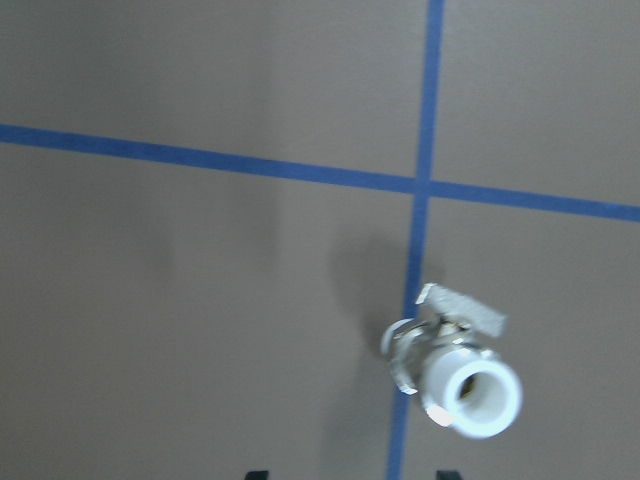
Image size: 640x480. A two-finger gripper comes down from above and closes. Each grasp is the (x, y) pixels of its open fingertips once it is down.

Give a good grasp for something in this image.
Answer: [[380, 346], [521, 383]]

